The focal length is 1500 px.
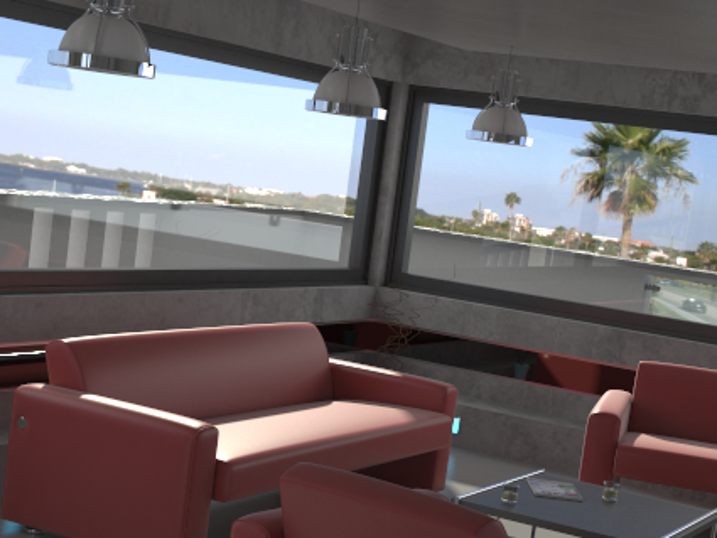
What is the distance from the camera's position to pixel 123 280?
8.58 meters

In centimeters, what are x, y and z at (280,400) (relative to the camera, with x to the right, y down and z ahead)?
(-43, 73, 832)

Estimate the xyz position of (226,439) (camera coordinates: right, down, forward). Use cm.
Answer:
(-61, 79, 696)

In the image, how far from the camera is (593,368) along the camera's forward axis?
10.2 meters

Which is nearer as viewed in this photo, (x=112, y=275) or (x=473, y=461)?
(x=112, y=275)

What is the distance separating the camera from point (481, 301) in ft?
35.1

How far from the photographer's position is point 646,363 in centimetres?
907

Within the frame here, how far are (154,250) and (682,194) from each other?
3.61m

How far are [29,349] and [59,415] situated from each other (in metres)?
1.19

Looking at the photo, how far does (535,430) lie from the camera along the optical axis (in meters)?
9.96

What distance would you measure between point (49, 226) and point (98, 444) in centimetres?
182

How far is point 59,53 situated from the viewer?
545cm

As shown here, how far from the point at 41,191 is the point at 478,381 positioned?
383 cm

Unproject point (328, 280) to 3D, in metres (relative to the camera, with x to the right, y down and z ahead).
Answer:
(-0.21, 0.08, 10.56)

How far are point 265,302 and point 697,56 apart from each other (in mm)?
3335

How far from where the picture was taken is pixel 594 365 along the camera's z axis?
10.2 metres

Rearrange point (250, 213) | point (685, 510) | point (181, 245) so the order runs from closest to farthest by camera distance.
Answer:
point (685, 510) < point (181, 245) < point (250, 213)

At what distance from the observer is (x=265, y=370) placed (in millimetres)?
8208

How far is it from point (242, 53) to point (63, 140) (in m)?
1.62

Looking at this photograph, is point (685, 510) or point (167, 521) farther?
point (685, 510)

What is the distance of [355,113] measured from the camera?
698 cm

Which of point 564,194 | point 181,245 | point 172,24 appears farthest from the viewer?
point 564,194

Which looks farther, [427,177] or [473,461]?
[427,177]
